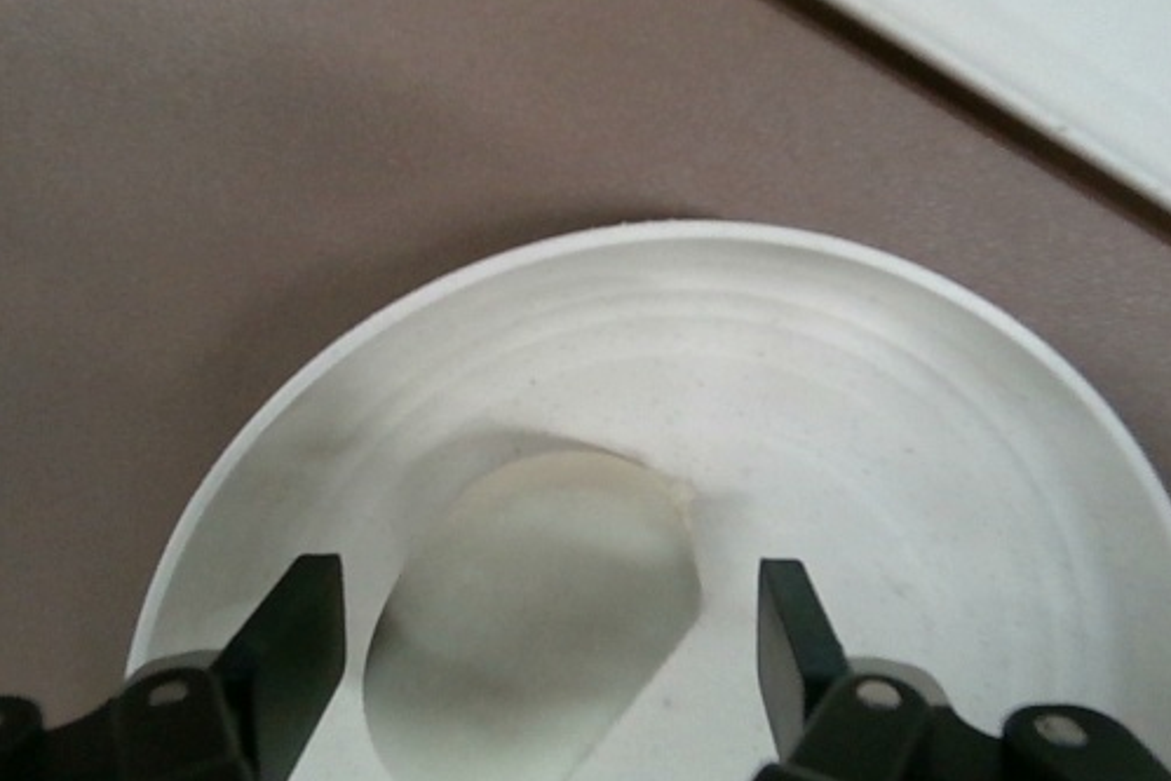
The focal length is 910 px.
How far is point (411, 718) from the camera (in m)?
0.15
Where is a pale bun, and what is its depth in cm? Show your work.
Pixel: (529, 603)
Edge pixels: (389, 774), (645, 466)
Size in the image = √((645 − 389)² + (774 − 466)²) = 400 px
Physical size ≈ 6.8 cm
Depth = focal length × physical size ÷ size in the image = 910 × 6.8 ÷ 400 = 15.5 cm
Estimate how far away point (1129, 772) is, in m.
0.10
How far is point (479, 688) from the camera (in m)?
0.15
